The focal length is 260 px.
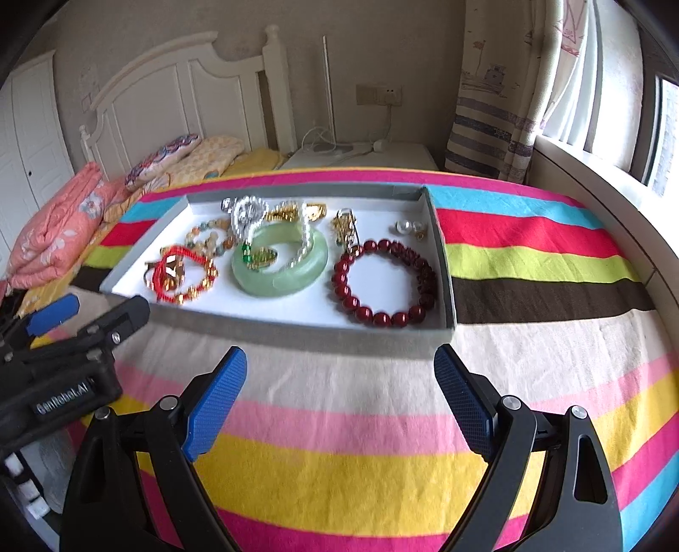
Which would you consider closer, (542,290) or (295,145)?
(542,290)

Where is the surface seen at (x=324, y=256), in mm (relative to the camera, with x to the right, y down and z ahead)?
(-12, -18, 194)

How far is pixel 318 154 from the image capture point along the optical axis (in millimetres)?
850

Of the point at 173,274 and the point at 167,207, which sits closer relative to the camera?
the point at 173,274

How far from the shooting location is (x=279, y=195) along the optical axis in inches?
10.57

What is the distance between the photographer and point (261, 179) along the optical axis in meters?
0.357

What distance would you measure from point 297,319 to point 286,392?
0.170ft

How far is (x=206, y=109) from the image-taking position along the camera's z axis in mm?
850

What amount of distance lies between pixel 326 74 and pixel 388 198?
788 millimetres

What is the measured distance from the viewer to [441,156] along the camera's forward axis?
2.961 feet

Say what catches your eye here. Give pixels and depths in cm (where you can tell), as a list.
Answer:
- window ledge [594, 191]
- dark red bead bracelet [384, 283]
- grey tray [444, 272]: 15.6 cm
- red-and-gold string bracelet [183, 272]
- green jade bangle [280, 276]

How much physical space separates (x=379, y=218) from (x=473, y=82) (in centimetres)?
63.9

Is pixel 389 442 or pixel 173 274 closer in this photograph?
pixel 389 442

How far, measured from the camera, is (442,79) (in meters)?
0.716

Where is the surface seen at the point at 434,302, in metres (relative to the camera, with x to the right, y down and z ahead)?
(0.060, 0.014, 0.162)

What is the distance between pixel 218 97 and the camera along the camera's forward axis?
81.2 cm

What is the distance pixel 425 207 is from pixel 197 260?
213mm

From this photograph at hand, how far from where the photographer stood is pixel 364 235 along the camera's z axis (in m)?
0.232
